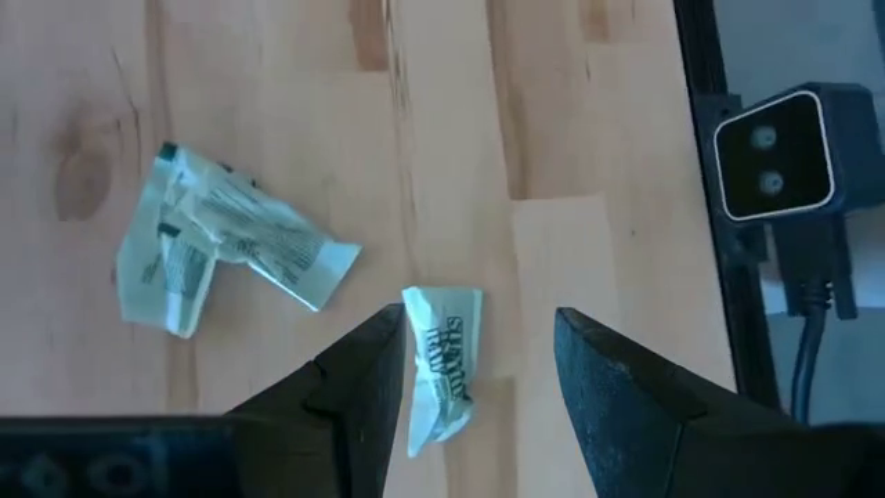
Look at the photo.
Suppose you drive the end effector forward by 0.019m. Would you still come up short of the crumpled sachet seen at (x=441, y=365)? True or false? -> True.
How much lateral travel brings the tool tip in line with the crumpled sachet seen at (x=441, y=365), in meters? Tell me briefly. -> Maybe 0.012m to the left.
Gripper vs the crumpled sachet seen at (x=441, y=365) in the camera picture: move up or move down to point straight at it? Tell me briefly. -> Go down to aim at the crumpled sachet seen at (x=441, y=365).
